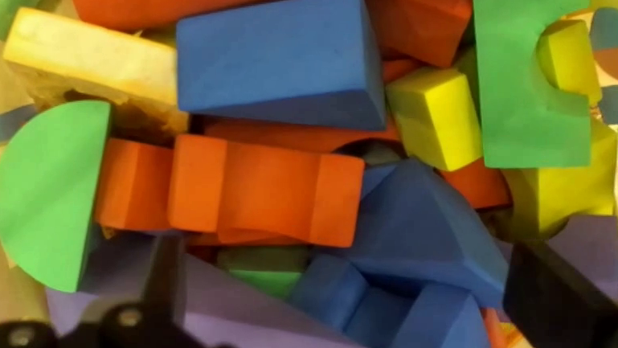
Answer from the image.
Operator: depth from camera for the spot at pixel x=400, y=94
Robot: 0.262 metres
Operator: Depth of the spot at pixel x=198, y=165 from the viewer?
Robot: 0.226 metres
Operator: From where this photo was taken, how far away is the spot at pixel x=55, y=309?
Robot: 0.261 metres
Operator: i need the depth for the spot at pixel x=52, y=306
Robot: 0.261 metres
